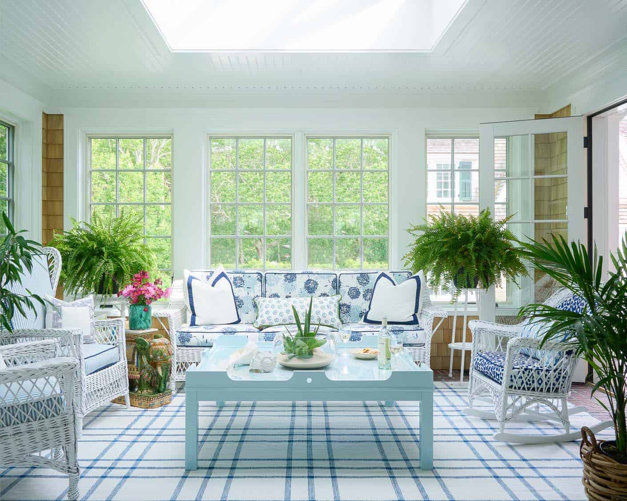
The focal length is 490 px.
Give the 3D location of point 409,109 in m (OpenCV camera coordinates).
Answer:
(0.95, -1.39, 4.85)

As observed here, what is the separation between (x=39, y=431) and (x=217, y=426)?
119cm

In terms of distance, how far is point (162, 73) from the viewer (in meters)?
4.26

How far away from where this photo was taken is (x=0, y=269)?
2436mm

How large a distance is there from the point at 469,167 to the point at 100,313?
3.93 m

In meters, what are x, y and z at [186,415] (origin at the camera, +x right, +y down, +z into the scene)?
(-0.65, 0.84, 2.50)

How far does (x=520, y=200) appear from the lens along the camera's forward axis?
4.26m

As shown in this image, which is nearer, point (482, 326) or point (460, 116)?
point (482, 326)

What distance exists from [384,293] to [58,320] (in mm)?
2554

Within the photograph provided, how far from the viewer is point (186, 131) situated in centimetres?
484

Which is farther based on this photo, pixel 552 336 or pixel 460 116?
pixel 460 116

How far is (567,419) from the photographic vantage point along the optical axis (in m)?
2.89

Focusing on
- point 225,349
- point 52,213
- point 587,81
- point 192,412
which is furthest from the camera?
point 52,213

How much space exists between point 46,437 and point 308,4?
326 centimetres

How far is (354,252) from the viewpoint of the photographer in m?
4.97

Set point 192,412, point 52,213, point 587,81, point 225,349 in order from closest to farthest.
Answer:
point 192,412, point 225,349, point 587,81, point 52,213

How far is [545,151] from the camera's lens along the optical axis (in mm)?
4211

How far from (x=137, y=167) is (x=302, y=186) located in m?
1.67

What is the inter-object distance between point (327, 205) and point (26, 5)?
2911 mm

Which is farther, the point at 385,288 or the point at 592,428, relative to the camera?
the point at 385,288

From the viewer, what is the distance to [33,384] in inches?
89.4

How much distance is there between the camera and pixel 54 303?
3199mm

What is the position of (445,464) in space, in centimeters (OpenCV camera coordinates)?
(70, 114, 261)
